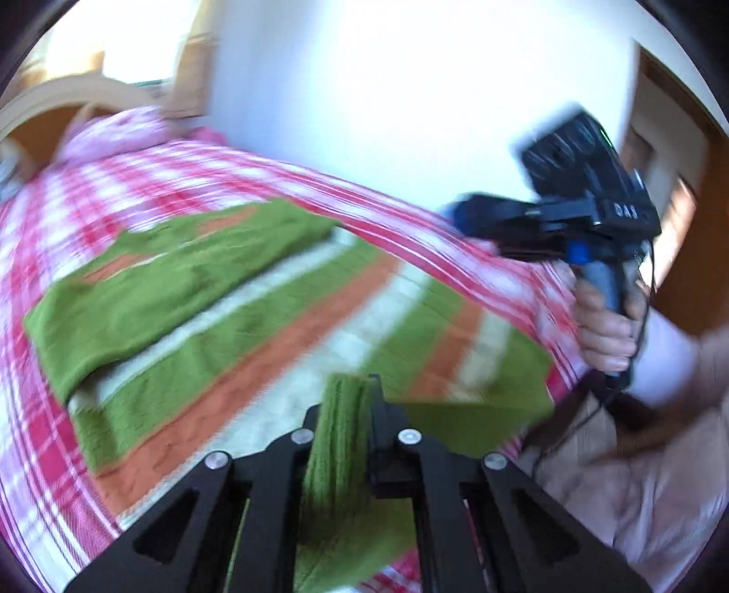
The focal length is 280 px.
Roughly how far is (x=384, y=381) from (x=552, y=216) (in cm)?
16.6

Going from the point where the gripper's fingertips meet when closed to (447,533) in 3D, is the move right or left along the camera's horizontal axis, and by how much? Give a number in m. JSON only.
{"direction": "right", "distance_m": 0.019}

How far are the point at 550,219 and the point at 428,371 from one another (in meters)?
0.165

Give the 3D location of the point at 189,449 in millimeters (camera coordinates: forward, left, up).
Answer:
(136, 100, -76)

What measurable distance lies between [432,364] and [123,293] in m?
0.299

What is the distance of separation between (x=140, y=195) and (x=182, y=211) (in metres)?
0.134

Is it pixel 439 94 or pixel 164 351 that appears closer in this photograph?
pixel 164 351

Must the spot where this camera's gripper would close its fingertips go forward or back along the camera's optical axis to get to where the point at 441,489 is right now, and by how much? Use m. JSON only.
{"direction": "back", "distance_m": 0.072}

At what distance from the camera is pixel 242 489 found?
0.216 feet

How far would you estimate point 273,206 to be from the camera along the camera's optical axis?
40.2 centimetres

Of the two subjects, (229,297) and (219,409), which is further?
(229,297)

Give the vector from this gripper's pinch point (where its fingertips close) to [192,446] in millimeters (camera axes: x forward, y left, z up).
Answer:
(8, 98, -40)

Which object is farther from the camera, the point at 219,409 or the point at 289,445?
the point at 219,409

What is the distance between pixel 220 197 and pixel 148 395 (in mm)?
366

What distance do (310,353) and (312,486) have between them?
149 millimetres

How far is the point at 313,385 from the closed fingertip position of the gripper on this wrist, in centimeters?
7.4

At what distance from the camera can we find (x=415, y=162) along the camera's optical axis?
3.188ft

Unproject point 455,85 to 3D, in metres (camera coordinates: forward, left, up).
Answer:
(0.687, -0.332, 0.794)

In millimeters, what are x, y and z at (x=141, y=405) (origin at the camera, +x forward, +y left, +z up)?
(143, 142, -56)

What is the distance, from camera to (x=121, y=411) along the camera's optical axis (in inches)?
5.26

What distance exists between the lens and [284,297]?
255 mm

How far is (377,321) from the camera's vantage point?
27.1 cm

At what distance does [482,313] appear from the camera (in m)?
0.343

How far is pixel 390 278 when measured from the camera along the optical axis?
13.09 inches

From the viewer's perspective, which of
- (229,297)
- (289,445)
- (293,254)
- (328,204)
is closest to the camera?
(289,445)

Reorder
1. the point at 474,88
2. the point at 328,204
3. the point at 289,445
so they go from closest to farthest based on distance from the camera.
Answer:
the point at 289,445
the point at 328,204
the point at 474,88

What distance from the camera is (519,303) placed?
0.406 m
